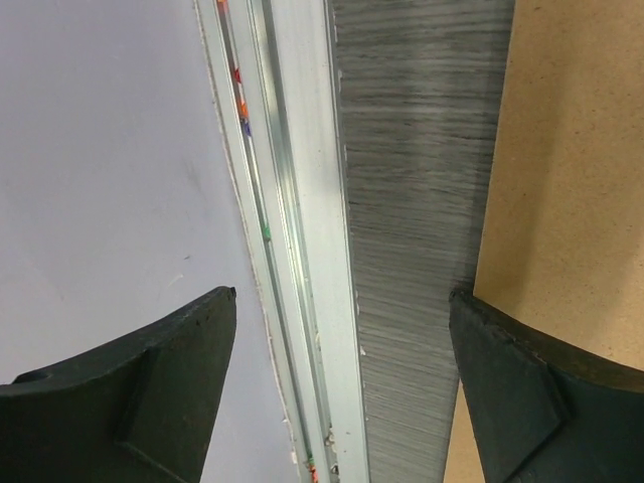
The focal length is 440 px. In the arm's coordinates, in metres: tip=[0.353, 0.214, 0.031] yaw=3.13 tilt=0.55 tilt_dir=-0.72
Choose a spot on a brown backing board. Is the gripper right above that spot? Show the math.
Brown backing board: pixel (629, 257)
Spot straight below the gripper: (363, 272)
Offset right in the picture: about 0.079 m
Offset up in the picture: about 0.030 m
Picture right, in the arm's axes = (cos(yaw), sin(yaw)) = (cos(3.13), sin(3.13)) = (-1.000, 0.012)
Picture up, in the arm's axes = (-sin(yaw), cos(yaw)) = (-0.012, -1.000)
Move = offset right * picture right + offset up * picture up = 0.079 * (-1.000, 0.012) + 0.030 * (-0.012, -1.000) = (-0.079, -0.029) m
New position = tip + move = (0.353, 0.214) + (-0.079, -0.029) = (0.274, 0.185) m
Length of the move = sqrt((-0.079)^2 + (-0.029)^2) = 0.084 m
Lined up (within 0.02 m)? 0.084 >= 0.02, so no
